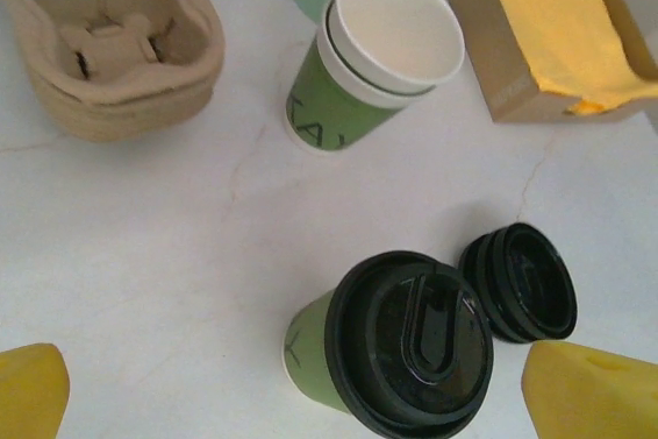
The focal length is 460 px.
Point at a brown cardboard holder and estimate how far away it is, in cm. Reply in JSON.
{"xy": [116, 22], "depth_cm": 29.1}
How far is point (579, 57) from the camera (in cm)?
49.1
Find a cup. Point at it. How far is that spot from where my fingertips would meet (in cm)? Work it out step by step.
Where the fingertips would meet: at (294, 366), depth ≈ 9.4 cm
Cup: at (393, 348), depth ≈ 20.1 cm
Ahead = object depth - fingertip depth = 20.1 - 9.4 = 10.7 cm
Right of the fingertips ≈ 4.6 cm
Down from the fingertips ≈ 3.2 cm
Straight-line distance = √(ahead² + right² + down²) = √(10.7² + 4.6² + 3.2²) = 12.1 cm
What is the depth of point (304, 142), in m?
0.36
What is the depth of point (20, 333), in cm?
25.6
